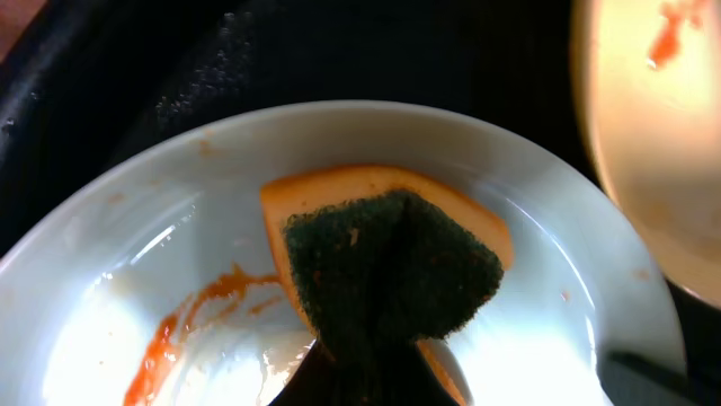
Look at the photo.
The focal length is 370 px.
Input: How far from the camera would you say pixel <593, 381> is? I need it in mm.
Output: From the lens, pixel <593, 381> is about 115 mm away.
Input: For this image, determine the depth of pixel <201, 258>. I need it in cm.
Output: In this image, the depth of pixel <201, 258> is roughly 9.6 cm.
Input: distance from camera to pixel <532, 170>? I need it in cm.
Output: Looking through the camera, pixel <532, 170> is about 9.9 cm away.
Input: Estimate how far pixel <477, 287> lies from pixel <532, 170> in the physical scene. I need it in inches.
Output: A straight line from pixel <532, 170> to pixel <477, 287> would be 1.6 in long.
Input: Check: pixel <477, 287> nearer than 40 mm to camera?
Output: no
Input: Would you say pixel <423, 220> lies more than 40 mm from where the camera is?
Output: yes
